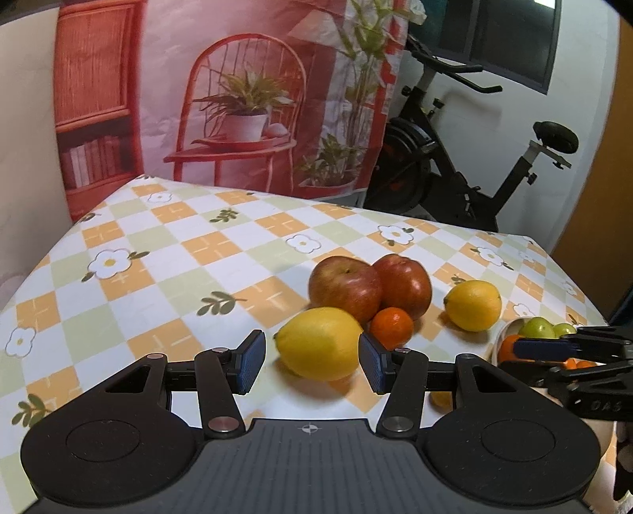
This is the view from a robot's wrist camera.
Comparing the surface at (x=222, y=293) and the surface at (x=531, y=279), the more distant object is the surface at (x=531, y=279).
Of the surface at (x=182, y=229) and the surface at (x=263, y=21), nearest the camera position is the surface at (x=182, y=229).
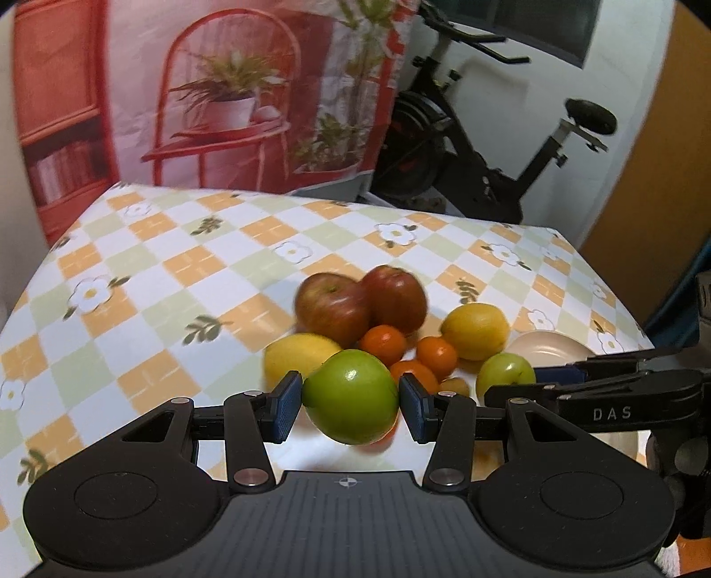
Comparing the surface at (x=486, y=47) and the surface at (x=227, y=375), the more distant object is the surface at (x=486, y=47).
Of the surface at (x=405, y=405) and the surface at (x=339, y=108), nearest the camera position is the surface at (x=405, y=405).
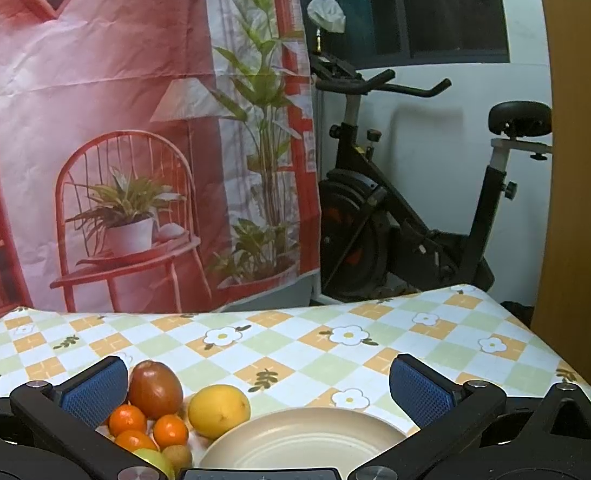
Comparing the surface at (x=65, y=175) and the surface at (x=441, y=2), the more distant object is the surface at (x=441, y=2).
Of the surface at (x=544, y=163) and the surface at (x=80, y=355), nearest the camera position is the surface at (x=80, y=355).
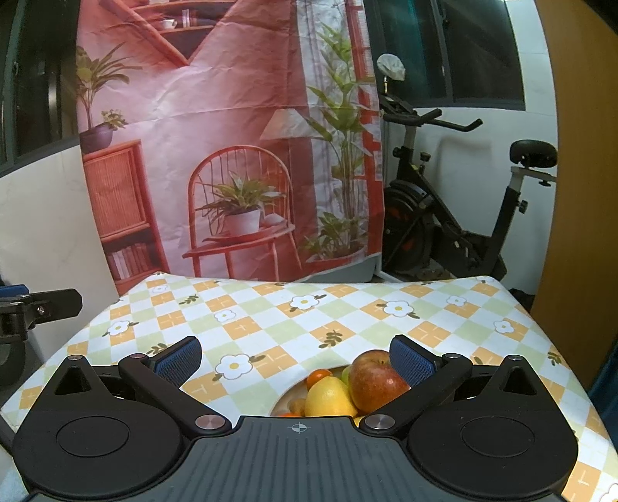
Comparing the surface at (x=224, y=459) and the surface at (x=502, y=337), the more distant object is the surface at (x=502, y=337).
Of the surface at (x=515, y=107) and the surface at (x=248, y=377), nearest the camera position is the surface at (x=248, y=377).
